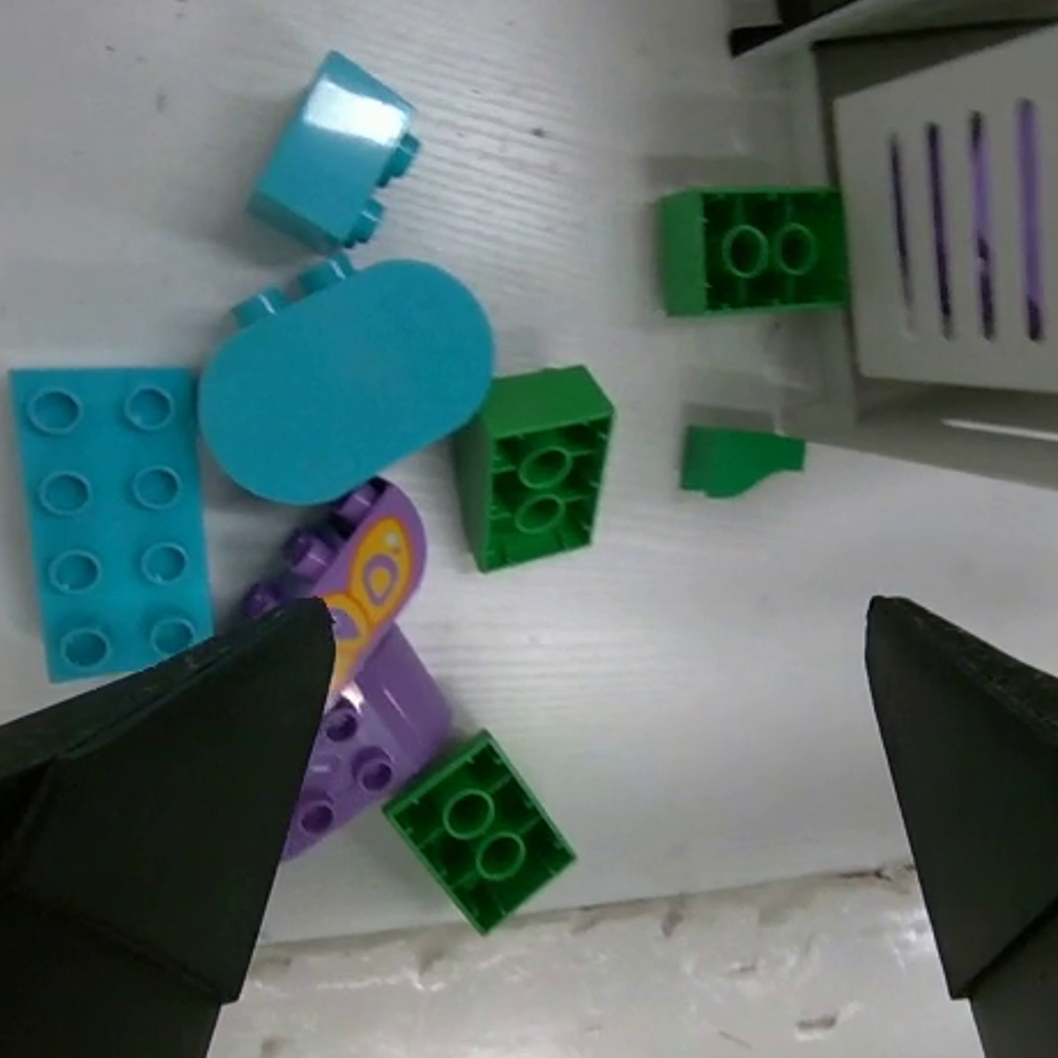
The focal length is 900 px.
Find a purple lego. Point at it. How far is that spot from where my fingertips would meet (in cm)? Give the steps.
Where the fingertips would meet: pixel (592, 617), depth ≈ 14.9 cm
Purple lego: pixel (387, 723), depth ≈ 21.7 cm
Forward = object depth - fingertip depth = 21.7 - 14.9 = 6.8 cm
Right of the fingertips ≈ -5.2 cm
Down from the fingertips ≈ 3.3 cm
Distance = sqrt(forward^2 + right^2 + down^2) = sqrt(6.8^2 + (-5.2)^2 + 3.3^2) = 9.2 cm
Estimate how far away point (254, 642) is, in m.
0.122
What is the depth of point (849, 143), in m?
0.233
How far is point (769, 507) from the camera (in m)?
0.279
